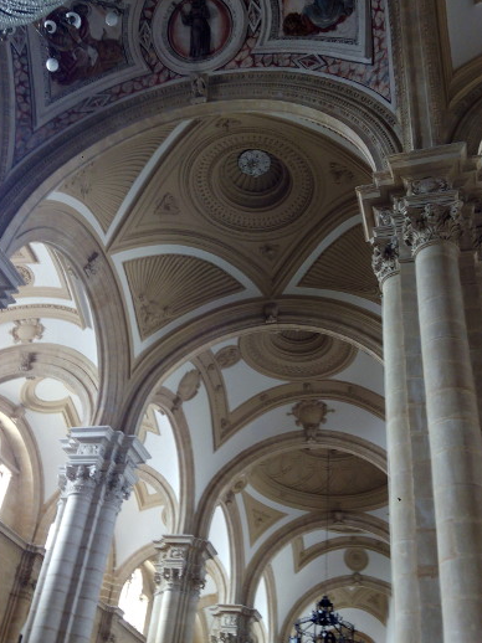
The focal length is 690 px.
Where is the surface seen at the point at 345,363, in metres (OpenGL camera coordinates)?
(2.35, -0.93, -15.49)

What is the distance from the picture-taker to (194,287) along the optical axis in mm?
13121

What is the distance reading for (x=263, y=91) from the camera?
9.47m

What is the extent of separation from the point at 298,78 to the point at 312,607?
2189cm

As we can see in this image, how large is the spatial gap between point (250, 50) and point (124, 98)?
1.92 m

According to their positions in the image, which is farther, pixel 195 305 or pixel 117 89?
pixel 195 305

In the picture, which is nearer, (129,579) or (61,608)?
(61,608)

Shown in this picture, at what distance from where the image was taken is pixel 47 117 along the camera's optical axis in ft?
32.8

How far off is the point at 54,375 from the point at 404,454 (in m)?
10.7

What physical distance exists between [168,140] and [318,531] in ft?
47.2

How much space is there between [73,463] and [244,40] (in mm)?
6955

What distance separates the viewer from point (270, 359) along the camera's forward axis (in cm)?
1570

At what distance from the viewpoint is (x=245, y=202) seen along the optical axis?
40.6 ft

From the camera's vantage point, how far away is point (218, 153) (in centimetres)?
1164

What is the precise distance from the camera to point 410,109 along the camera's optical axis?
7962mm

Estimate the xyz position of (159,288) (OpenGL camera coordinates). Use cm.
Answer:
(-153, 62, -1299)

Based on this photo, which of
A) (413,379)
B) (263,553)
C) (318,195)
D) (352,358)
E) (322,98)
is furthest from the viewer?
(263,553)

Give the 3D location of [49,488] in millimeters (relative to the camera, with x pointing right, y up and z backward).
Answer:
(-4871, -4241, -17456)

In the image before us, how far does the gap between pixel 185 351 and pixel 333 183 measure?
13.6 ft

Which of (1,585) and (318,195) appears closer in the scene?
(318,195)

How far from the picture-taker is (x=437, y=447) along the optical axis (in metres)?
5.39

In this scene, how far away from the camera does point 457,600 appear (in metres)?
4.63

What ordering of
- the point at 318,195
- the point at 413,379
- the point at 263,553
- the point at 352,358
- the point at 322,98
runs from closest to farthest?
the point at 413,379 → the point at 322,98 → the point at 318,195 → the point at 352,358 → the point at 263,553
